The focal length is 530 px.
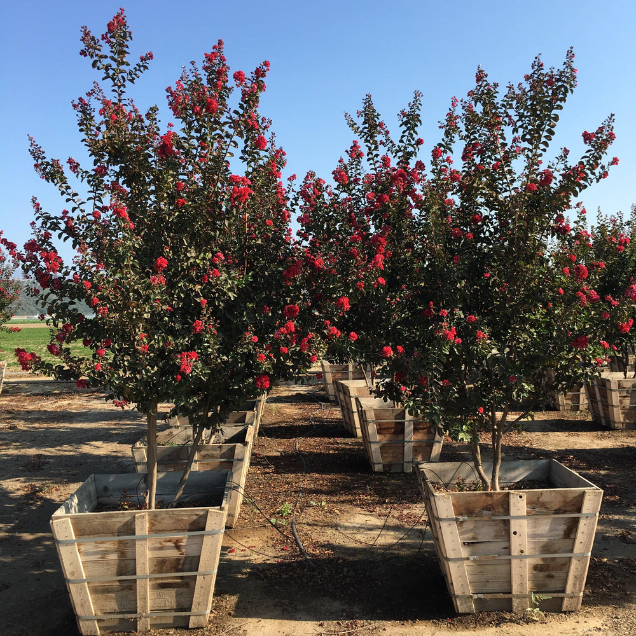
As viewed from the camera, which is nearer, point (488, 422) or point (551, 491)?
point (551, 491)

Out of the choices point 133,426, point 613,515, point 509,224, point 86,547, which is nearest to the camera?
point 86,547

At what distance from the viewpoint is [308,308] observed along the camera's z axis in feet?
15.8

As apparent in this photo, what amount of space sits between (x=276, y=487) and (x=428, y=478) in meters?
2.76

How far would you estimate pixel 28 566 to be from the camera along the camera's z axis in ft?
16.8

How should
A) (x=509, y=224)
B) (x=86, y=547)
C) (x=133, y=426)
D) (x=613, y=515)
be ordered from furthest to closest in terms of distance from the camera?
(x=133, y=426) > (x=613, y=515) > (x=509, y=224) > (x=86, y=547)

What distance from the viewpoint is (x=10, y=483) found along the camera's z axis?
773 cm

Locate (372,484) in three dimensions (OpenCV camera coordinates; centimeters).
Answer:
(75, 229, 731)

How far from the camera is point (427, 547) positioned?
535 centimetres

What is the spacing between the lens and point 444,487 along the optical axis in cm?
518

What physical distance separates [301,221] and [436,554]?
11.3 ft

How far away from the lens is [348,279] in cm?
473

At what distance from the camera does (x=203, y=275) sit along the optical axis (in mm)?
4605

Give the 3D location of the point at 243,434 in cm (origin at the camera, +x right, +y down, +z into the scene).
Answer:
(-105, 165, 755)

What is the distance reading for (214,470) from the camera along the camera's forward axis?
548cm

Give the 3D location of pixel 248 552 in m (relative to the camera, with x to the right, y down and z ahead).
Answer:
(-0.70, 2.35, 5.32)

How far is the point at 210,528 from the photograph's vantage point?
3.96 meters

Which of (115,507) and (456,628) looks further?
(115,507)

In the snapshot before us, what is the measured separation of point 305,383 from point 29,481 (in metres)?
9.24

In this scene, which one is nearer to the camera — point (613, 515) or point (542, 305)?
point (542, 305)

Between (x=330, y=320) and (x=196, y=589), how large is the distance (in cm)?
242

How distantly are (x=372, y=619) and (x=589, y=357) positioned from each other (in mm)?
2862

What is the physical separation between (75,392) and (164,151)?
45.4ft
